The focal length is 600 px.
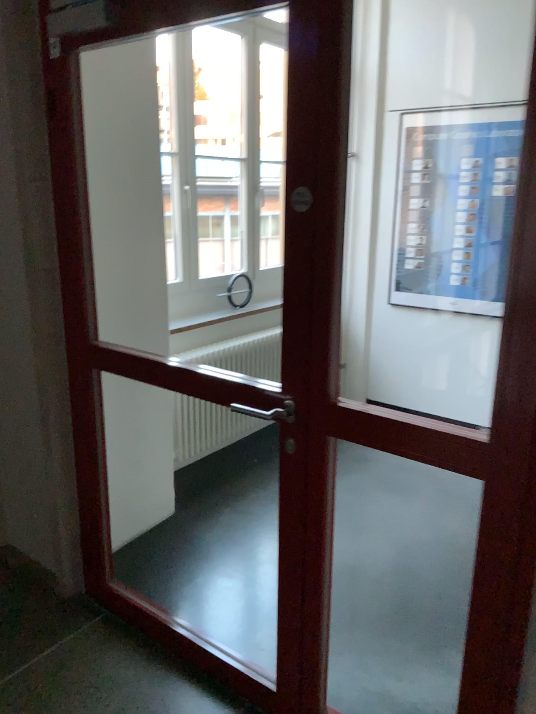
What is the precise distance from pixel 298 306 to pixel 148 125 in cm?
148

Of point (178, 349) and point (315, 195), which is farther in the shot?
point (178, 349)

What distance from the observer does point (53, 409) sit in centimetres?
231

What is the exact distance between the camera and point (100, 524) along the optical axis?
2.31 m

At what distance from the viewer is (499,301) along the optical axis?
3.80m

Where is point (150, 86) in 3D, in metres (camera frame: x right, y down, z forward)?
(-0.49, -1.10, 2.50)

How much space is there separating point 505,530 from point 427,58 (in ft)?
11.3

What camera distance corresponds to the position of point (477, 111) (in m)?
3.70

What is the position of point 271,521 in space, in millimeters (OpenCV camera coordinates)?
(20, 874, 3014)

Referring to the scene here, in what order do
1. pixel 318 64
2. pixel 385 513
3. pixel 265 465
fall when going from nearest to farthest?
pixel 318 64 → pixel 385 513 → pixel 265 465

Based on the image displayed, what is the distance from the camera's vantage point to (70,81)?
1.93m

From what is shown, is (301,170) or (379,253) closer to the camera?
(301,170)

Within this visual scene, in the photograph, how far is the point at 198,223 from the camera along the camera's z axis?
3684 millimetres

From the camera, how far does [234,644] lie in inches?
84.3

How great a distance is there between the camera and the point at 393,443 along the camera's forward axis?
1.46 m

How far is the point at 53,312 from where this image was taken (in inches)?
86.3

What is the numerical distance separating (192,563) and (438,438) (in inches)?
65.5

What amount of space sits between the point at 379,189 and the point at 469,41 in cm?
103

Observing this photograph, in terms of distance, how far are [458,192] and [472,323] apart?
866 mm

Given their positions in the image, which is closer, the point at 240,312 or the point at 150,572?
the point at 150,572

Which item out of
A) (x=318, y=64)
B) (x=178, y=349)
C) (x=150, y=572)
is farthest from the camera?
(x=178, y=349)

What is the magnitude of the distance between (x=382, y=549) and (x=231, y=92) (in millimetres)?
2856

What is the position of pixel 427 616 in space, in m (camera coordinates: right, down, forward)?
(0.63, 1.05, 2.35)
